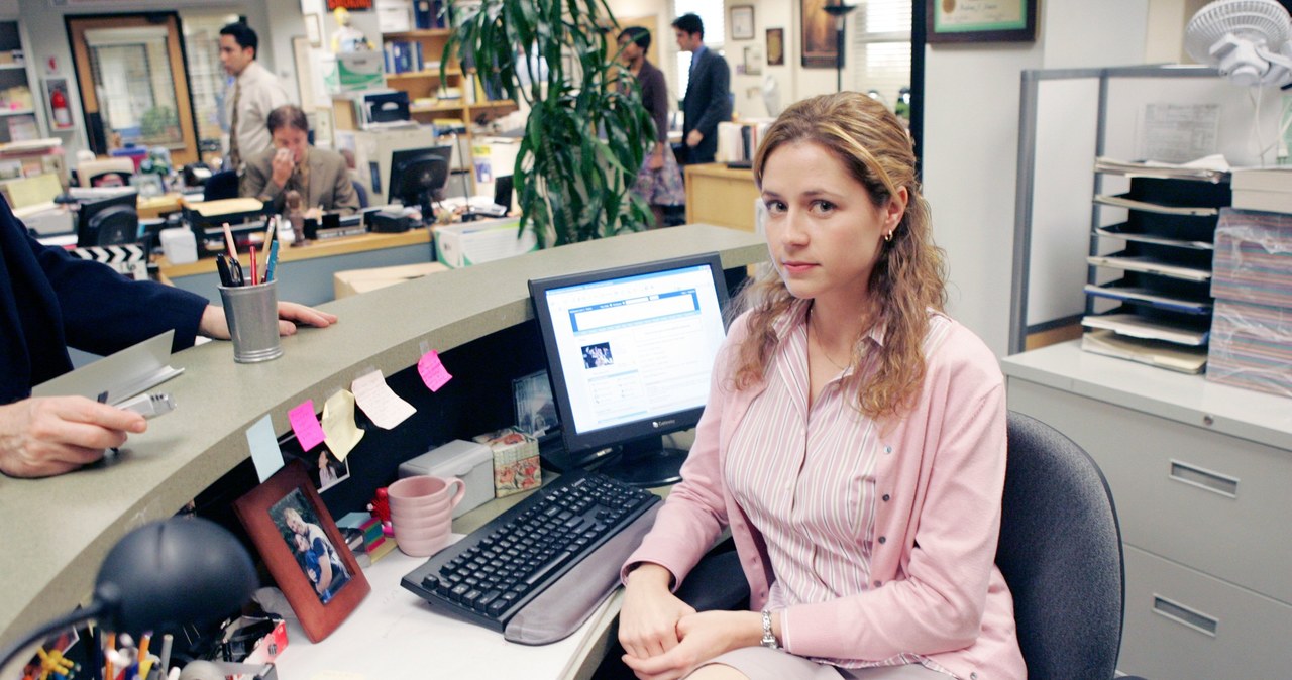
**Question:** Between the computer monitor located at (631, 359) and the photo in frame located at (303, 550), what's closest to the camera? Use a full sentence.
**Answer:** Of the photo in frame located at (303, 550) and the computer monitor located at (631, 359), the one nearer the lens is the photo in frame.

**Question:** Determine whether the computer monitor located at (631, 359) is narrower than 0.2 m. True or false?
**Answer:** False.

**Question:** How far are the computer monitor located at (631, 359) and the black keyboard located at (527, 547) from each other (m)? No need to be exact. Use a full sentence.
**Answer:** The real-world distance between the computer monitor located at (631, 359) and the black keyboard located at (527, 547) is approximately 0.4 m.

